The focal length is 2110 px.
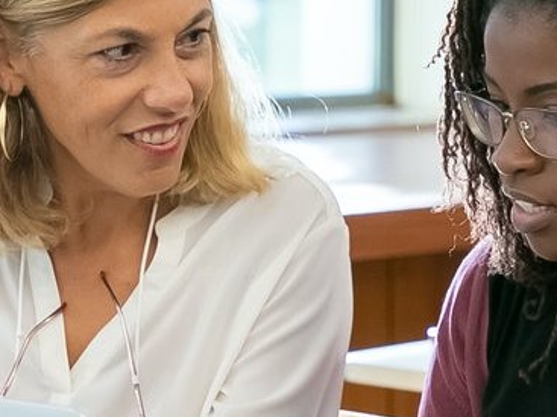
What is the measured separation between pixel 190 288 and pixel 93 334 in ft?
0.31

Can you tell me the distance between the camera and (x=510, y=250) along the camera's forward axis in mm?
1472

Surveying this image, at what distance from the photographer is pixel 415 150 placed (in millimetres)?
4323

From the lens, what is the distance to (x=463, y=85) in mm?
1501

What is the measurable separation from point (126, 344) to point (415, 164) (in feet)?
7.62

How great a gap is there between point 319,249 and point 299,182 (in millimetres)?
80

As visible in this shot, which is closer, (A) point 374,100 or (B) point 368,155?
(B) point 368,155

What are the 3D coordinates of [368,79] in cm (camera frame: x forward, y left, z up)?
(514, -22, 31)

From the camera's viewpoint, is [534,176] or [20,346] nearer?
[534,176]

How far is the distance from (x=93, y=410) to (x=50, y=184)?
0.73ft

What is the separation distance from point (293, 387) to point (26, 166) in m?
0.33

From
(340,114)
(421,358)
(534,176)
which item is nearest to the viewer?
(534,176)

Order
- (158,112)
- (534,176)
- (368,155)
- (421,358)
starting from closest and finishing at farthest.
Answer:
1. (534,176)
2. (158,112)
3. (421,358)
4. (368,155)

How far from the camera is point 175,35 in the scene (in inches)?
69.2

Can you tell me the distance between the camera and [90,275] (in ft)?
5.97

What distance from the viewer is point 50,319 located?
179cm

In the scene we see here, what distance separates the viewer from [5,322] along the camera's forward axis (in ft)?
5.88

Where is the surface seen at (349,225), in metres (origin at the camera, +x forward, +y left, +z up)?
(3.26, -0.11, -0.03)

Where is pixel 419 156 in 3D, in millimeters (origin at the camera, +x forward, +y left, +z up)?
(4194, -281, 103)

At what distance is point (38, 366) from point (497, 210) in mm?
471

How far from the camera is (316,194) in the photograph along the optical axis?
1.83 meters

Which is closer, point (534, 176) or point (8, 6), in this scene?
point (534, 176)

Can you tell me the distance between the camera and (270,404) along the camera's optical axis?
67.4 inches
